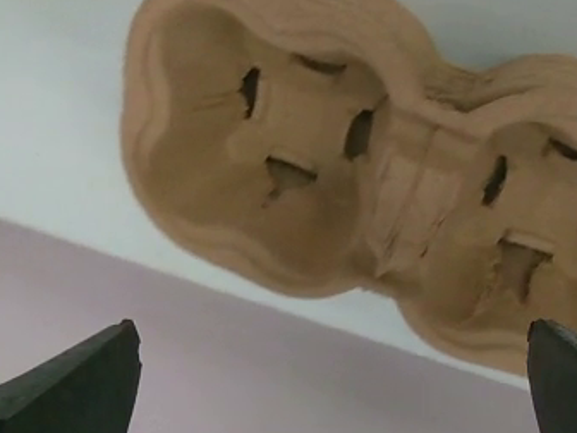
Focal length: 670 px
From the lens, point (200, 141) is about 268 mm away.
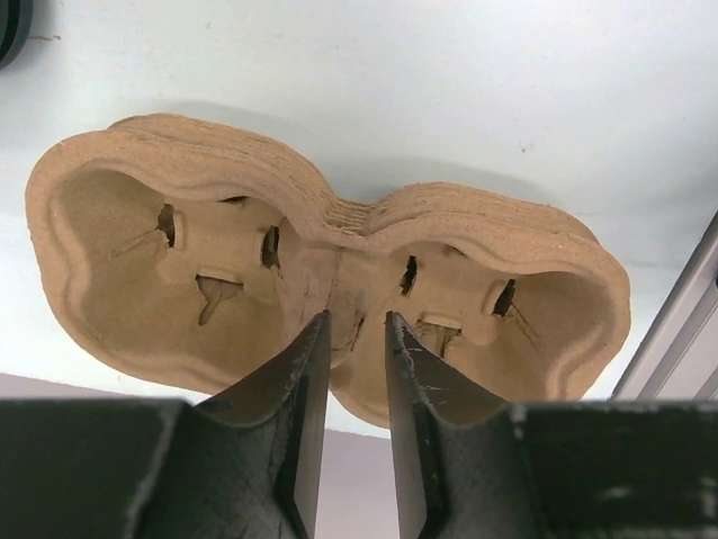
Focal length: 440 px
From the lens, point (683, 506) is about 28 mm away.
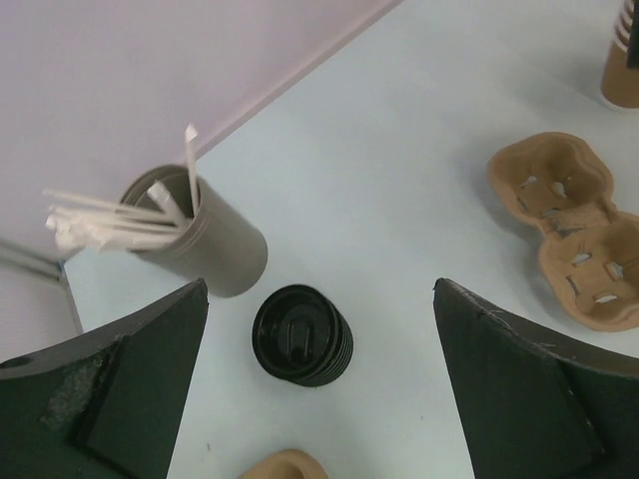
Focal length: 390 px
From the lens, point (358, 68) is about 592 mm away.
